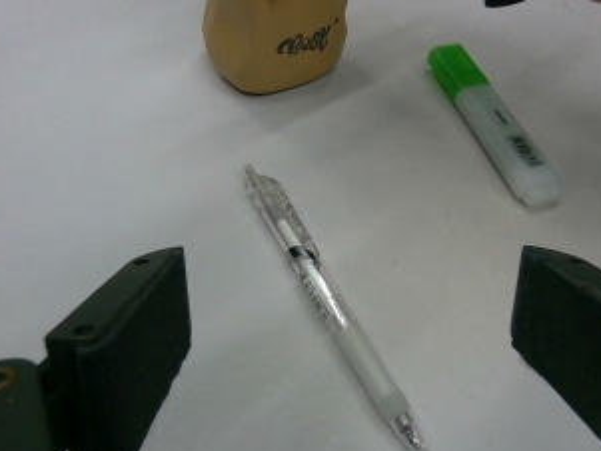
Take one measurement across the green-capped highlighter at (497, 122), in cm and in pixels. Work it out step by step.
True size ≈ 2.3 cm
Endpoints: (476, 137), (511, 114)
Size in pixels = √((511 − 476)² + (137 − 114)²) = 42 px
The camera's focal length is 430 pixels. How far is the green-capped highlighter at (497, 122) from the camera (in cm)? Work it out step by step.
Distance from the camera = focal length × true size / size in pixels = 430 × 2.3 / 42 = 23.5 cm
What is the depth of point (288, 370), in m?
0.171
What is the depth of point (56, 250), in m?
0.187
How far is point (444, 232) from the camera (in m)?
0.216
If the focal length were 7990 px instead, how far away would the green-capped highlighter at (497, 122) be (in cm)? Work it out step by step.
Distance from the camera = focal length × true size / size in pixels = 7990 × 2.3 / 42 = 437.5 cm
